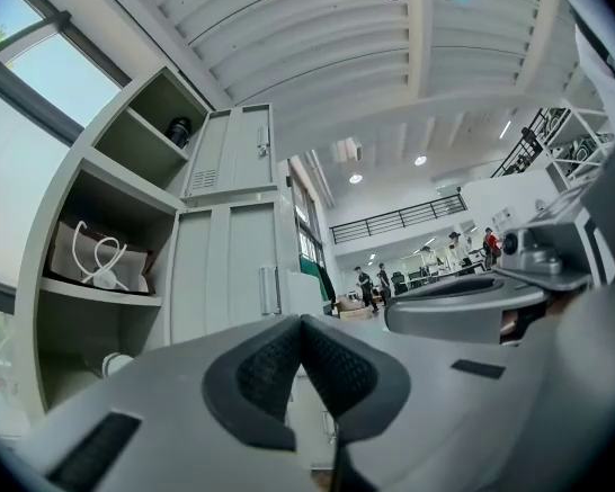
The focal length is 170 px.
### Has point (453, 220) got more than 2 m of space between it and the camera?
yes

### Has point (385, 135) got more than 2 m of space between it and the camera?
yes

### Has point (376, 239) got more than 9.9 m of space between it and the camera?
no

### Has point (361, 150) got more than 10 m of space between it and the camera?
no

